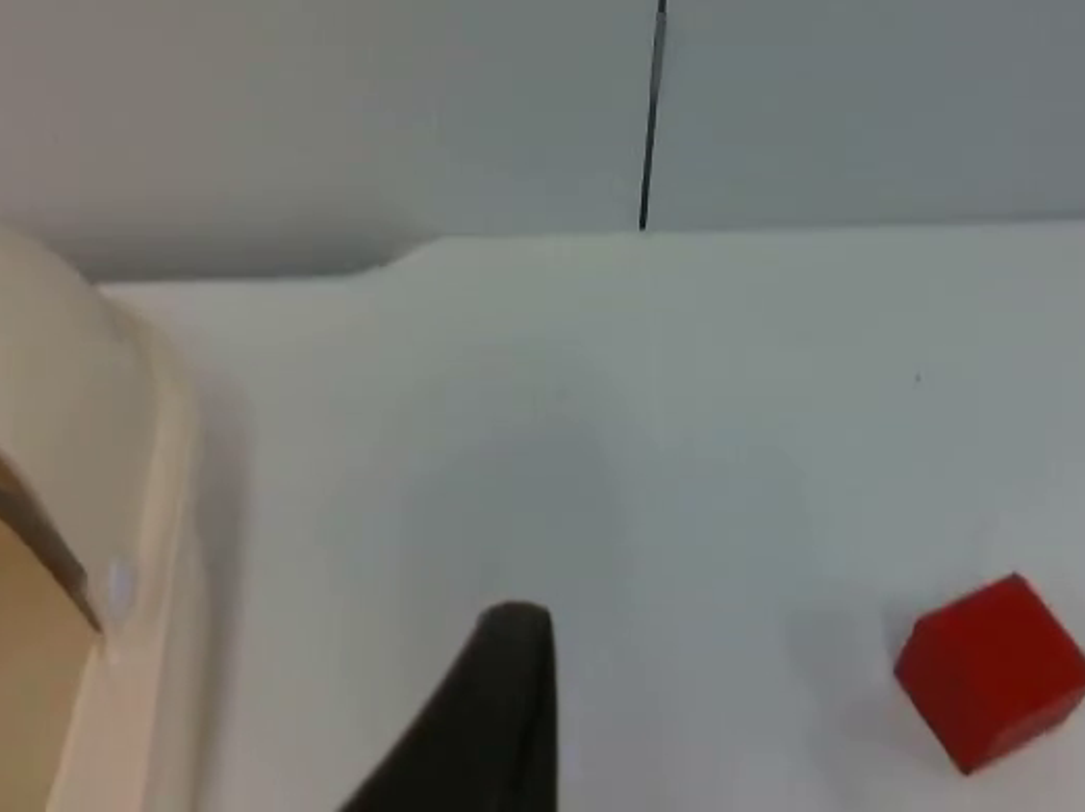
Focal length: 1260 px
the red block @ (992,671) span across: 6.7 centimetres
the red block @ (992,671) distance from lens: 47.0 centimetres
